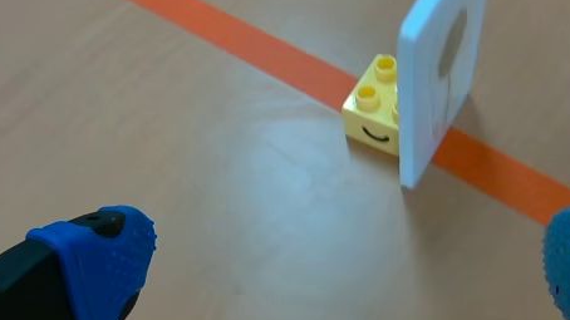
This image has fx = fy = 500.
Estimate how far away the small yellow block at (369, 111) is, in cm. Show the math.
Physical size ~ 3.3 cm
Edges: (368, 67), (371, 146)
Apparent size = sqrt((371 - 368)**2 + (146 - 67)**2) = 79 px
Distance = focal length * physical size / apparent size = 500 * 3.3 / 79 = 20.9 cm
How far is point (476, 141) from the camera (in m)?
0.207
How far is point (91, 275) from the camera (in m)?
0.091
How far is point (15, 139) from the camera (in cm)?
24.2
